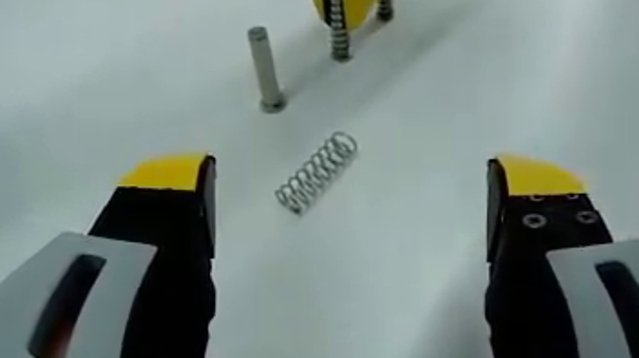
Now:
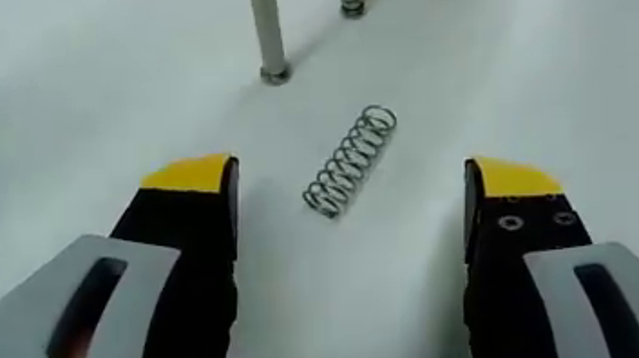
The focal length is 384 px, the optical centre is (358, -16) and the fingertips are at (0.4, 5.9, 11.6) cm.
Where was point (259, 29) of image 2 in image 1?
[258, 71]
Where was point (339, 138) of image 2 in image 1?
[310, 154]
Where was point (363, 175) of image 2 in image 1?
[324, 186]
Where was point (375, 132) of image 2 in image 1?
[338, 153]
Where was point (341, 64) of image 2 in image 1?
[324, 99]
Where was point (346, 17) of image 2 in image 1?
[335, 60]
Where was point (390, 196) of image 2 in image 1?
[352, 207]
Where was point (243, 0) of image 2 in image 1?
[246, 48]
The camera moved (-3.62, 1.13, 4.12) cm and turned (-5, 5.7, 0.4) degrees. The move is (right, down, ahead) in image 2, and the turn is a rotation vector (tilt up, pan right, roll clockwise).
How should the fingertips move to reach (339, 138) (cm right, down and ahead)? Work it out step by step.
Same point in image 1: (310, 154)
Lens distortion: large, but it mostly cancels out here
Corrected for the turn = (310, 154) rotated by (5, -5.7, -0.4) degrees = (274, 118)
Disparity in x = 274 - 339 = -65 px
Pixels from centre = 274 - 358 = -84 px
Depth = (focal length * move right - pixels from centre * move ahead) / disparity = (384 * (-3.62) - (-84) * 4.12) / (-65) = (-1390.08 - (-346.08)) / (-65) = -1044 / (-65) = 16.1 cm
Right of the camera ~ -0.8 cm
Down from the camera ~ 6.8 cm
Offset = (right, down, depth) - fingertips = (-0.8, 6.8, 16.1) - (0.4, 5.9, 11.6) = (-1.2, 0.9, 4.5) cm
Between the fingers? no
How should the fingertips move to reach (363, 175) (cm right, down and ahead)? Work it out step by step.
Same point in image 1: (324, 186)
Lens distortion: large, but it mostly cancels out here
Corrected for the turn = (324, 186) rotated by (5, -5.7, -0.4) degrees = (288, 148)
Disparity in x = 288 - 363 = -75 px
Pixels from centre = 288 - 358 = -70 px
Depth = (focal length * move right - pixels from centre * move ahead) / disparity = (384 * (-3.62) - (-70) * 4.12) / (-75) = (-1390.08 - (-288.4)) / (-75) = -1101.68 / (-75) = 14.7 cm
Right of the camera ~ 0.2 cm
Down from the camera ~ 8.0 cm
Offset = (right, down, depth) - fingertips = (0.2, 8.0, 14.7) - (0.4, 5.9, 11.6) = (-0.2, 2.1, 3.1) cm
Between the fingers? no
